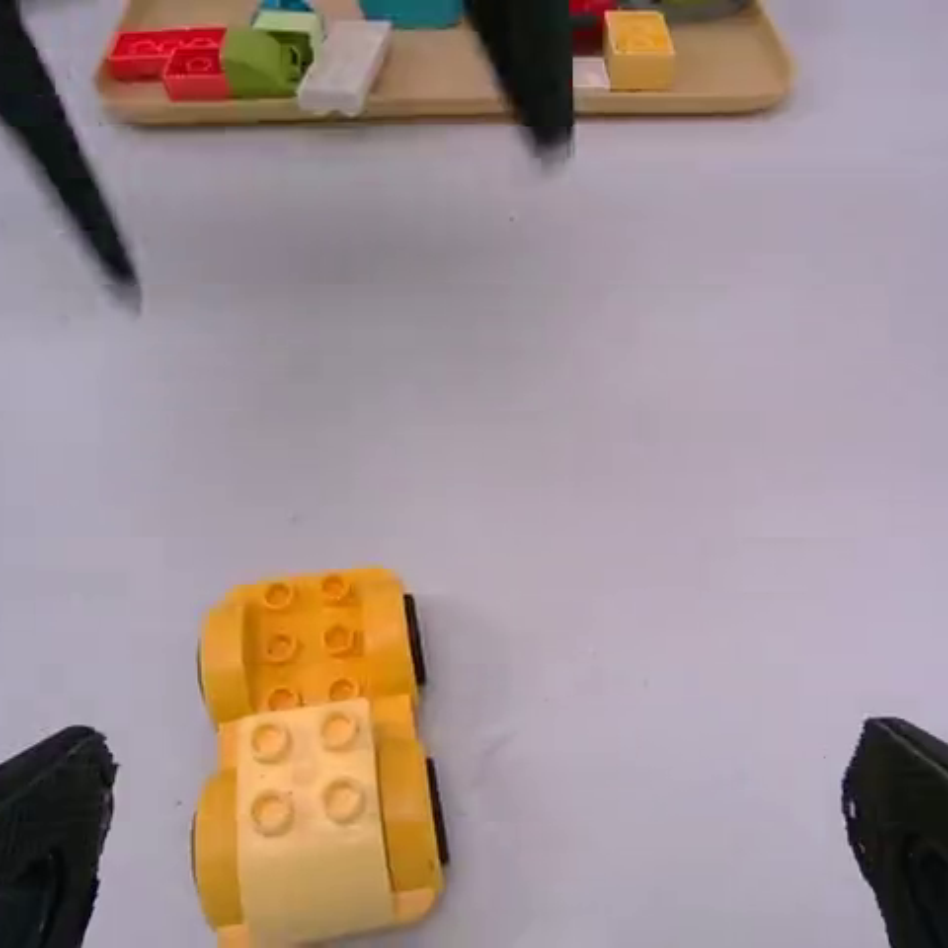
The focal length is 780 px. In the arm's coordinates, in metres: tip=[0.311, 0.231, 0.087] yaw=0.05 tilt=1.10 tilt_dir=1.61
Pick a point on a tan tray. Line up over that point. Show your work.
Tan tray: pixel (735, 81)
Going straight down, the gripper lands at: (481, 920)
Gap right in the image ≈ 0.142 m
Gap up in the image ≈ 0.405 m
Image right, in the arm's axes = (cos(yaw), sin(yaw)) = (cos(0.05), sin(0.05)) = (0.999, 0.050)
Image up, in the arm's axes = (-sin(yaw), cos(yaw)) = (-0.050, 0.999)
Move = gap right * image right + gap up * image up = 0.142 * (0.999, 0.050) + 0.405 * (-0.050, 0.999) = (0.122, 0.412) m
Goal = tip + move = (0.311, 0.231) + (0.122, 0.412) = (0.433, 0.643) m
Distance to move = sqrt(0.122^2 + 0.412^2) = 0.430 m
Lined up to begin with (within 0.02 m)? 0.430 >= 0.02, so no
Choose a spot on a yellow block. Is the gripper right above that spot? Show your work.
Yellow block: pixel (640, 52)
Going straight down, the gripper lands at: (481, 920)
Gap right in the image ≈ 0.085 m
Gap up in the image ≈ 0.390 m
Image right, in the arm's axes = (cos(yaw), sin(yaw)) = (cos(0.05), sin(0.05)) = (0.999, 0.050)
Image up, in the arm's axes = (-sin(yaw), cos(yaw)) = (-0.050, 0.999)
Move = gap right * image right + gap up * image up = 0.085 * (0.999, 0.050) + 0.390 * (-0.050, 0.999) = (0.065, 0.394) m
Goal = tip + move = (0.311, 0.231) + (0.065, 0.394) = (0.376, 0.625) m
Distance to move = sqrt(0.065^2 + 0.394^2) = 0.399 m
Lined up (within 0.02 m)? 0.399 >= 0.02, so no
